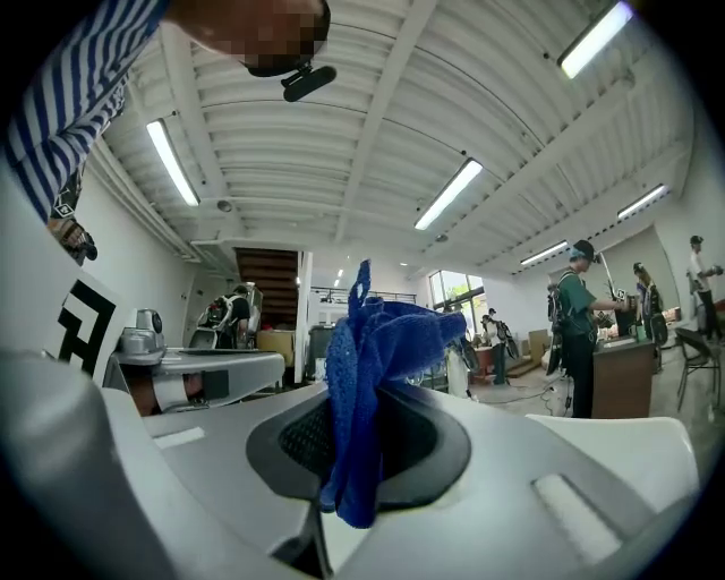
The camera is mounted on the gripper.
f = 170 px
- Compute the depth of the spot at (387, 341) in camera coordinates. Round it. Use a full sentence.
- Along the camera's viewing axis, the spot at (387, 341) is 9 centimetres out.
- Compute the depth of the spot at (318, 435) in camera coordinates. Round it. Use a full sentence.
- Along the camera's viewing axis, the spot at (318, 435) is 7 centimetres out.
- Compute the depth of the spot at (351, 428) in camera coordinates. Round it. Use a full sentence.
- Along the camera's viewing axis, the spot at (351, 428) is 7 centimetres out.
